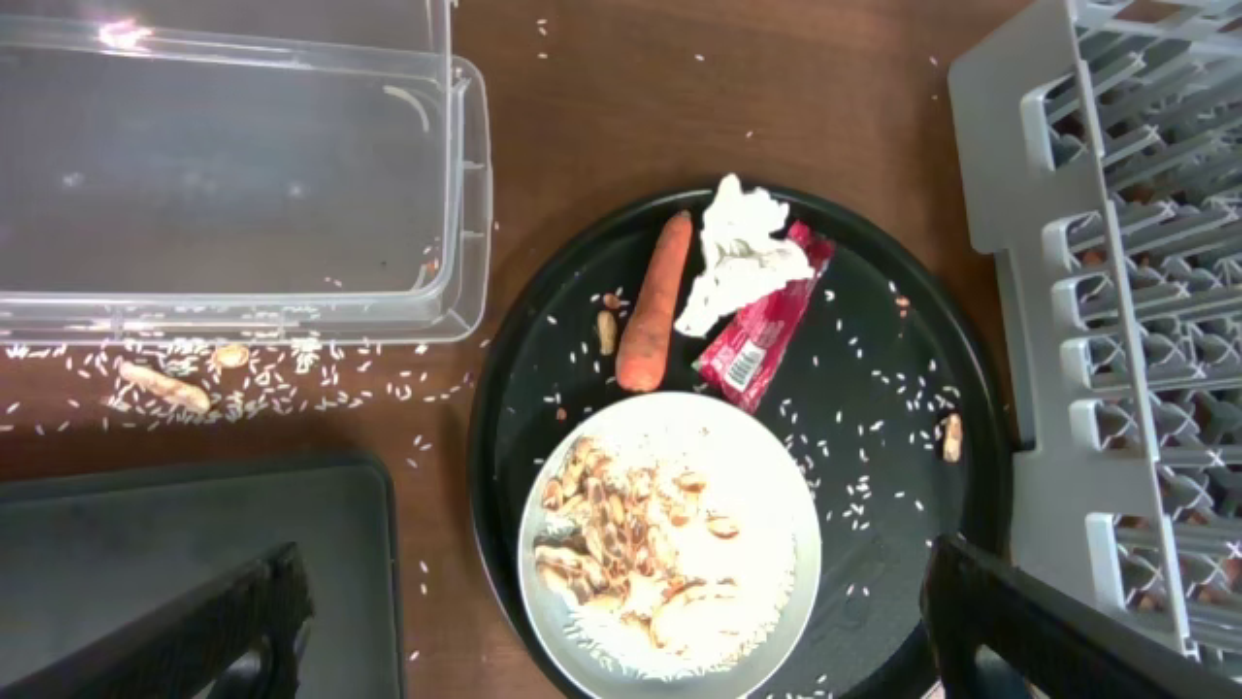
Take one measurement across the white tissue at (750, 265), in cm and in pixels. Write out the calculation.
Physical span ≈ 6.6 cm
Endpoints: (703, 253), (803, 279)
Span in pixels = sqrt((803 - 703)^2 + (279 - 253)^2) = 103 px
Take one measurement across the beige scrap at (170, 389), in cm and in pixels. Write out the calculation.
Physical span ≈ 5.3 cm
Endpoints: (118, 369), (210, 405)
Span in pixels = sqrt((210 - 118)^2 + (405 - 369)^2) = 99 px
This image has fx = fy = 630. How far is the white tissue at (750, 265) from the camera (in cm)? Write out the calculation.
Distance from the camera = focal length * physical span / span in pixels = 630 * 6.6 / 103 = 40.4 cm
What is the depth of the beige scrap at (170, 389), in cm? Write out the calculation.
Distance from the camera = focal length * physical span / span in pixels = 630 * 5.3 / 99 = 33.7 cm
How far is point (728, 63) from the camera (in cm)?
46.9
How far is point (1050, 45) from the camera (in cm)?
42.4
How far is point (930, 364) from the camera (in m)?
0.452
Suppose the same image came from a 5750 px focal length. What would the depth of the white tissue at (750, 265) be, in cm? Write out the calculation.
Distance from the camera = focal length * physical span / span in pixels = 5750 * 6.6 / 103 = 368.4 cm
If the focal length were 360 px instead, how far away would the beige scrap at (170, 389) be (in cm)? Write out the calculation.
Distance from the camera = focal length * physical span / span in pixels = 360 * 5.3 / 99 = 19.3 cm
